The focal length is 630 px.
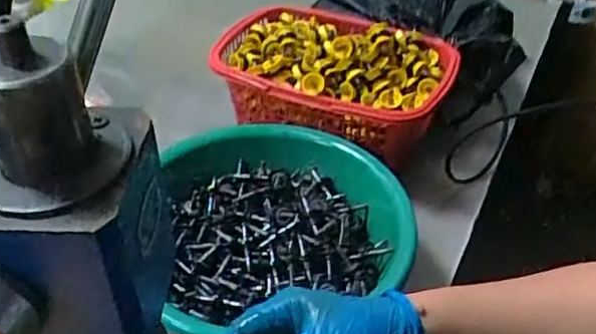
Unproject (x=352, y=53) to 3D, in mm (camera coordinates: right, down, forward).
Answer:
(61, -127, 702)

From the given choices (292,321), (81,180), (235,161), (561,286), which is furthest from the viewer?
(235,161)

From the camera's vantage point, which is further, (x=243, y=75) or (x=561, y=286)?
(x=243, y=75)

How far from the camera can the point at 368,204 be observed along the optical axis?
1.983 ft

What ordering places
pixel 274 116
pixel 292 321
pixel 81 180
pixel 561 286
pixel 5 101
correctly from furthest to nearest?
pixel 274 116 → pixel 561 286 → pixel 292 321 → pixel 81 180 → pixel 5 101

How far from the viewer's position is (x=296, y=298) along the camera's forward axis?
40.7cm

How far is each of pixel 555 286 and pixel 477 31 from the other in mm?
438

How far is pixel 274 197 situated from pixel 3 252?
449 millimetres

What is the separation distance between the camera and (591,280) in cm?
43.9

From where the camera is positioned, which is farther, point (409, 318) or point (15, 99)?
point (409, 318)

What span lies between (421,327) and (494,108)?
18.35 inches

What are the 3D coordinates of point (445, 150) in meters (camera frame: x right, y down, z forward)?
(0.185, -0.020, 0.784)

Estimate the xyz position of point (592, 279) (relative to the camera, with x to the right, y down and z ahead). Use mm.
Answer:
(206, 79, 440)

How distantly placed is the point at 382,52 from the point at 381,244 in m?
0.240

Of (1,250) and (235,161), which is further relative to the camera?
(235,161)

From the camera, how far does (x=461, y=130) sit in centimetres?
78.6

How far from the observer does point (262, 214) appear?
617mm

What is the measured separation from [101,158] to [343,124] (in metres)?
0.485

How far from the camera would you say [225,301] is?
569mm

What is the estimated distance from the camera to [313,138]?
641 mm

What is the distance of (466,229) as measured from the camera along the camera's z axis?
2.289 ft

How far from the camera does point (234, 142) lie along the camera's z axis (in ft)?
2.139

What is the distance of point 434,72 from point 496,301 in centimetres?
36.5
